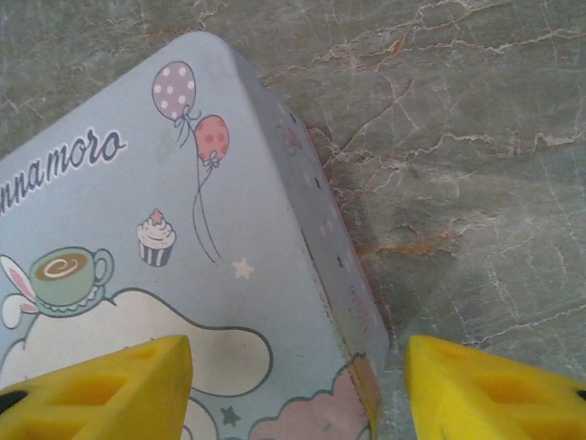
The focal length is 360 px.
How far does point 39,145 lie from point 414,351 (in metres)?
0.136

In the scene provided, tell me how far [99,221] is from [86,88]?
0.484 feet

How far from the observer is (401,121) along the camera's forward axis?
0.515 ft

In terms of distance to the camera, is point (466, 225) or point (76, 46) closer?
point (466, 225)

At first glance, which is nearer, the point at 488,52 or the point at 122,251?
the point at 122,251

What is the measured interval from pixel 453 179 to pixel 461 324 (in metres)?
0.060

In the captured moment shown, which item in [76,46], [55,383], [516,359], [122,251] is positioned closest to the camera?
[55,383]

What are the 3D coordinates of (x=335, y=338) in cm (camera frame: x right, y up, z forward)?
(1.0, -3.0, 8.8)

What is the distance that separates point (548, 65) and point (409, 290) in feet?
0.344

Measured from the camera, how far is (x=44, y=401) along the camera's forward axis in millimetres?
61

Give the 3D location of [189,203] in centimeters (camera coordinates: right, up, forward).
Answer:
(-3.1, 0.4, 10.3)

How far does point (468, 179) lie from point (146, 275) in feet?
0.418

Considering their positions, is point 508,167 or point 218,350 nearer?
point 218,350

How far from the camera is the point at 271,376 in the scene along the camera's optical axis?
0.095 meters

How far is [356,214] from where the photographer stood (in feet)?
0.533

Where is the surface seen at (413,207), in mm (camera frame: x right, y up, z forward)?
(50, 4, 155)

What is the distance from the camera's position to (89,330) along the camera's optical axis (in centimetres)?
11.6

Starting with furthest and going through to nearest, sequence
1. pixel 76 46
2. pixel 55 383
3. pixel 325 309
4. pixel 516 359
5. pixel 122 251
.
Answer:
pixel 76 46, pixel 516 359, pixel 122 251, pixel 325 309, pixel 55 383

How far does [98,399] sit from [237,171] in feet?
0.197

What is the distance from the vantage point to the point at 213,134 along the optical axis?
10.0 cm

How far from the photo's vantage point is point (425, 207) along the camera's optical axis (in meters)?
0.153

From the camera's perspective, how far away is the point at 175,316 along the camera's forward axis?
4.12 inches

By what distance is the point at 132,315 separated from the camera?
110 millimetres
